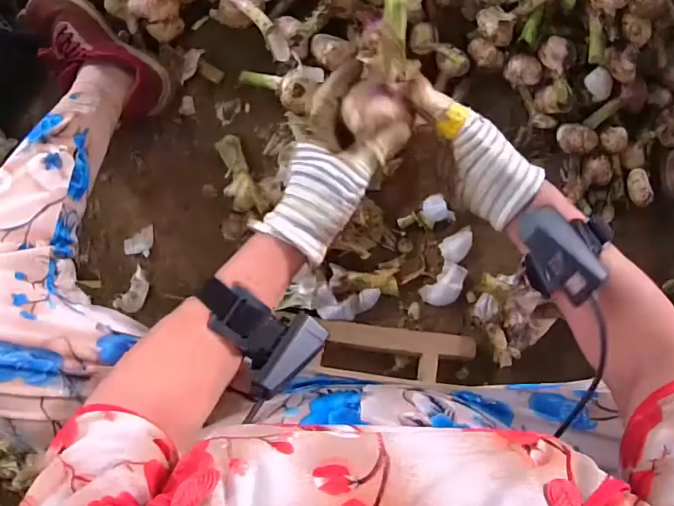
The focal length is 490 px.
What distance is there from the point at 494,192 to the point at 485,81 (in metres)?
0.293

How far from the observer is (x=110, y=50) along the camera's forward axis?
0.489 m

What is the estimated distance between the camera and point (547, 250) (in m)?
0.313

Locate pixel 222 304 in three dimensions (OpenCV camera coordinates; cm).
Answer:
(-7.7, 3.6, 32.9)

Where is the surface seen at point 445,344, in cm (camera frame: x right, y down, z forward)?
(14.4, 12.4, 63.7)

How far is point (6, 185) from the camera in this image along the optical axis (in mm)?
381

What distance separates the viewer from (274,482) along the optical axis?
0.698 feet

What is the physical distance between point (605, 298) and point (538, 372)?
36.3cm

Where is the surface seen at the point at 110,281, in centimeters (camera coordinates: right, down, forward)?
(-31.9, 4.9, 64.8)

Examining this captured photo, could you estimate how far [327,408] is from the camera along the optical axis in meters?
0.349

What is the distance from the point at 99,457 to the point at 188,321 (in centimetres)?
11.4

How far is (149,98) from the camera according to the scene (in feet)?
1.901

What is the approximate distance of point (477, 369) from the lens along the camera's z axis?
25.53 inches

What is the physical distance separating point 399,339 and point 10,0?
30.15 inches

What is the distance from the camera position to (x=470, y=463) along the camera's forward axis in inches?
9.28

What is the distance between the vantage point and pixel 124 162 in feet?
2.001

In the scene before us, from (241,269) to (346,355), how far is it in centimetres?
34.9

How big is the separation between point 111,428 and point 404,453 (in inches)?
6.69
